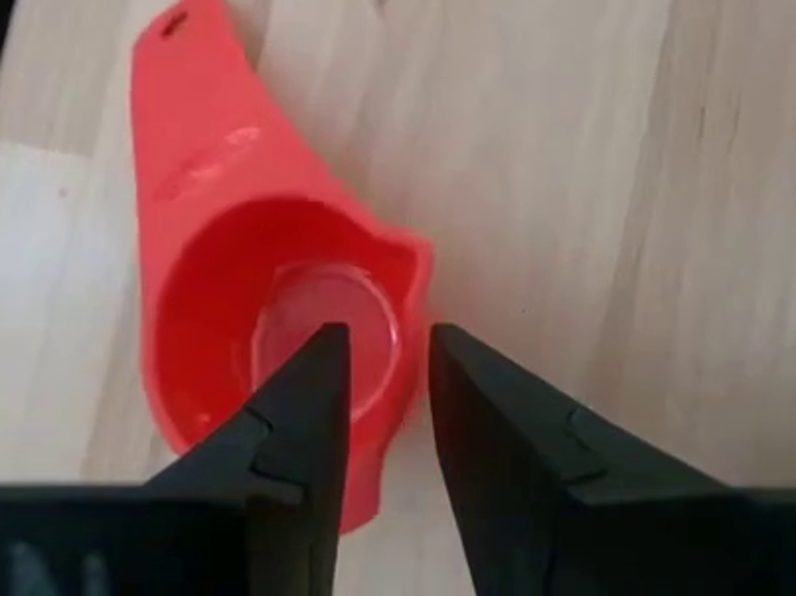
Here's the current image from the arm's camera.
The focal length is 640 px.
<question>What is the lateral distance, with direction, from the gripper tips to the red measuring cup seen at [226, 261]?</question>
<answer>left 3.5 cm</answer>
<question>Along the gripper's forward direction, how far do the fingertips have left to the red measuring cup seen at [226, 261]?</question>
<answer>about 3.5 cm</answer>
